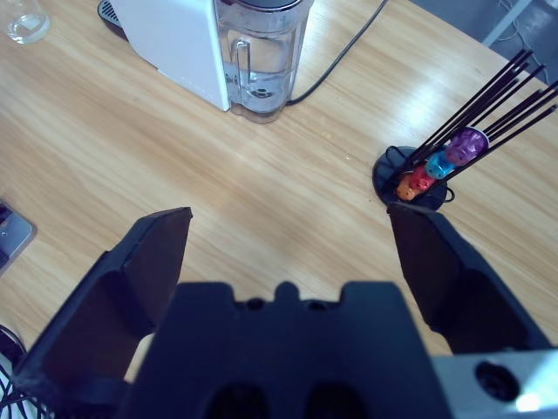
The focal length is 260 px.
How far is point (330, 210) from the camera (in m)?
0.360
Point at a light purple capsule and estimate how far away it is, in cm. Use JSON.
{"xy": [469, 143], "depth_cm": 24.3}
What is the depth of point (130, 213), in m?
0.329
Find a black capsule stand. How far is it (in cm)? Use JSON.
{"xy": [390, 161], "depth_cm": 37.6}
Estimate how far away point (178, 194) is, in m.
0.343
